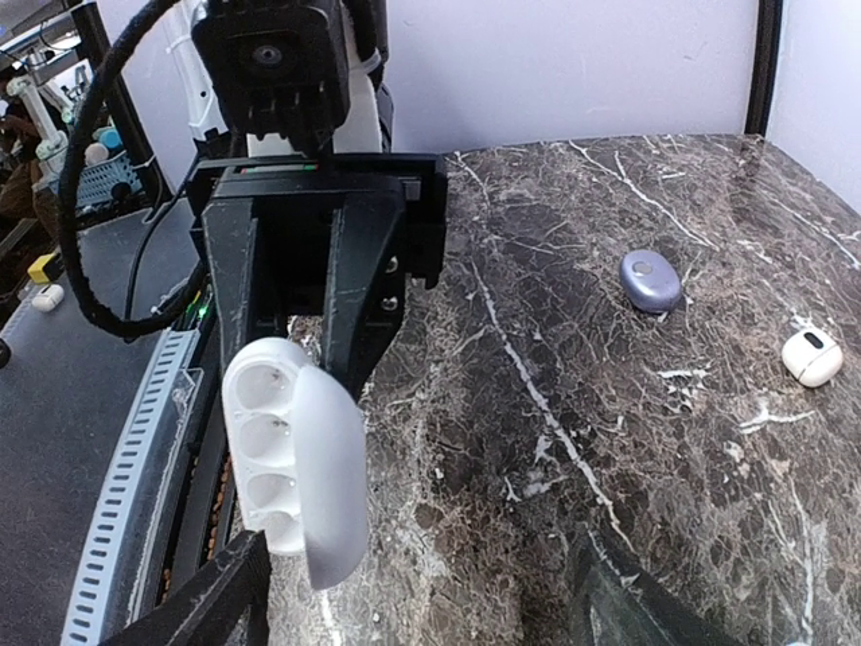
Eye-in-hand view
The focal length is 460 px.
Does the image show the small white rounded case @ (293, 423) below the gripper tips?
No.
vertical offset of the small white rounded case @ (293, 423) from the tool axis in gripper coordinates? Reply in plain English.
In the gripper's own frame, the vertical correction needed to align with the small white rounded case @ (293, 423) is 2.3 centimetres up.
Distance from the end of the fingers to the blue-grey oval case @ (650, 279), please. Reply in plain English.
The Euclidean distance from the gripper fingertips to the blue-grey oval case @ (650, 279) is 31.2 centimetres.
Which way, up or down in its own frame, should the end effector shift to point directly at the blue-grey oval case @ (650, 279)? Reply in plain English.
In the tool frame, pointing straight at the blue-grey oval case @ (650, 279) requires the gripper to move down.
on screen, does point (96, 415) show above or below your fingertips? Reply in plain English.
Point (96, 415) appears above the fingertips in the picture.
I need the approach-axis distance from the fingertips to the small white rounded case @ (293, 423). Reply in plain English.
The remaining forward travel before the fingers are even with the small white rounded case @ (293, 423) is 2.0 centimetres.
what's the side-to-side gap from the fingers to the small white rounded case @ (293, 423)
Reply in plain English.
Measured sideways from the fingers, the position of the small white rounded case @ (293, 423) is 2.9 centimetres to the left.
